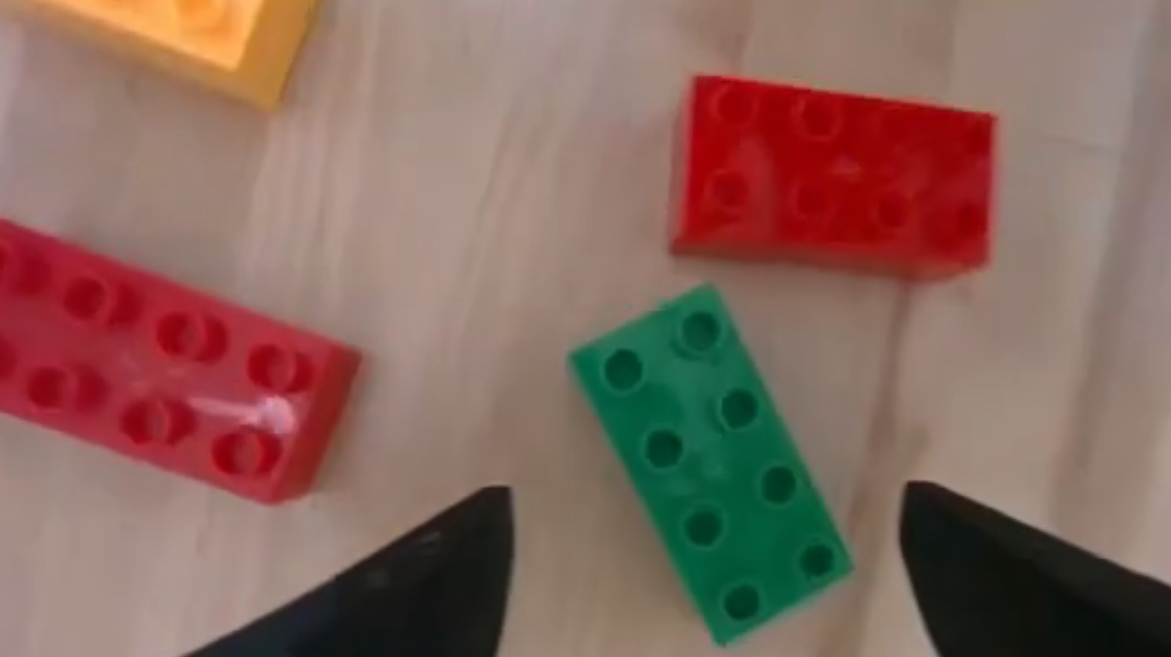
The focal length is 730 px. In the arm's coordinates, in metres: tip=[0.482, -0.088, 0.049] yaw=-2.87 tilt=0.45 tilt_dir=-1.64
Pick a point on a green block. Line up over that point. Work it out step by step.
Green block: pixel (713, 461)
Spot straight below the gripper: (670, 507)
Gap right in the image ≈ 0.009 m
Gap up in the image ≈ 0.009 m
Image right, in the arm's axes = (cos(yaw), sin(yaw)) = (cos(-2.87), sin(-2.87)) = (-0.963, -0.268)
Image up, in the arm's axes = (-sin(yaw), cos(yaw)) = (0.268, -0.963)
Move = gap right · image right + gap up · image up = 0.009 · (-0.963, -0.268) + 0.009 · (0.268, -0.963) = (-0.006, -0.011) m
New position = tip + move = (0.482, -0.088) + (-0.006, -0.011) = (0.476, -0.099) m
Length of the move = √((-0.006)² + (-0.011)²) = 0.013 m
Already lined up (within 0.02 m)? 0.013 < 0.02, so yes
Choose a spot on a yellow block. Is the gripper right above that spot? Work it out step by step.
Yellow block: pixel (173, 21)
Spot straight below the gripper: (670, 507)
Gap right in the image ≈ -0.089 m
Gap up in the image ≈ 0.086 m
Image right, in the arm's axes = (cos(yaw), sin(yaw)) = (cos(-2.87), sin(-2.87)) = (-0.963, -0.268)
Image up, in the arm's axes = (-sin(yaw), cos(yaw)) = (0.268, -0.963)
Move = gap right · image right + gap up · image up = -0.089 · (-0.963, -0.268) + 0.086 · (0.268, -0.963) = (0.109, -0.059) m
New position = tip + move = (0.482, -0.088) + (0.109, -0.059) = (0.591, -0.147) m
Length of the move = √(0.109² + (-0.059)²) = 0.124 m
Lined up (within 0.02 m)? 0.124 ≥ 0.02, so no
